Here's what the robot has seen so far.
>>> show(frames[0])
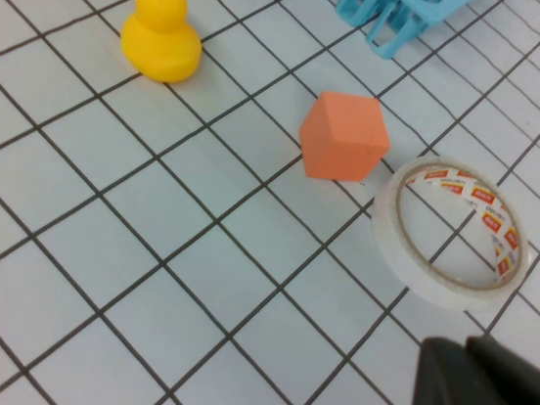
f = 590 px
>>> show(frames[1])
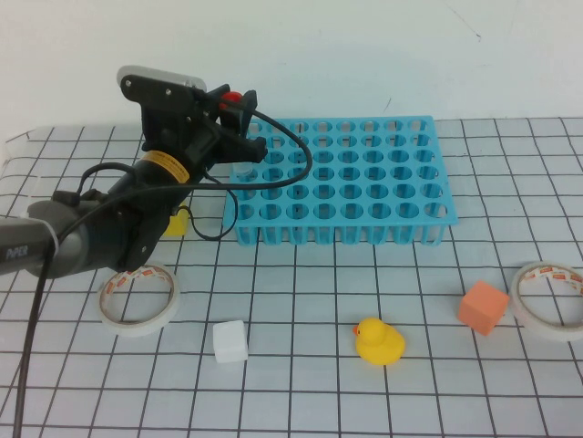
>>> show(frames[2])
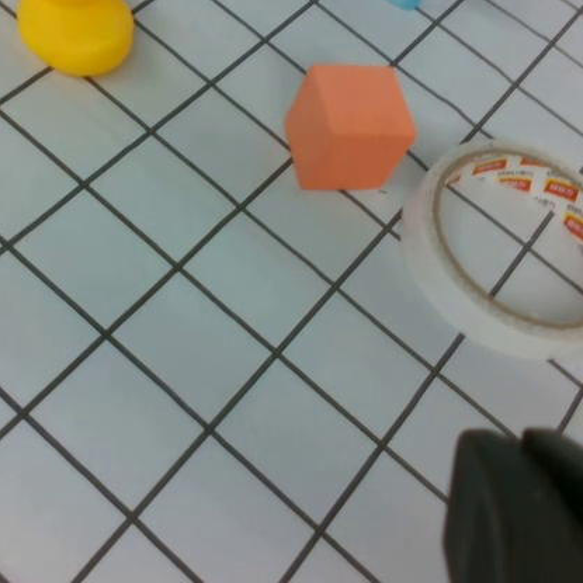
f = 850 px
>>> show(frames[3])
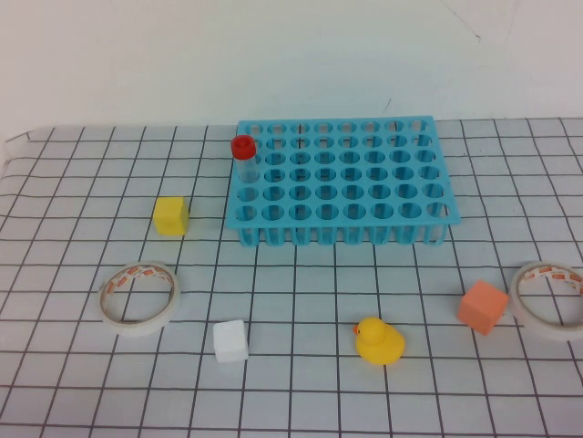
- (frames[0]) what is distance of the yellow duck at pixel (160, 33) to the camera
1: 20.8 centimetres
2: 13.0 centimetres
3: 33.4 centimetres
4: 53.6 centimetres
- 3
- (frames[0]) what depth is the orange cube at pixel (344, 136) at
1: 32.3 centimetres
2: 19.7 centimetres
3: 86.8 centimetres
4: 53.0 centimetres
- 1
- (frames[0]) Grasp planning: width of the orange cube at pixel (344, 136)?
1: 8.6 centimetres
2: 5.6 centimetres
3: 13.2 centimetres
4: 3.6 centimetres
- 2
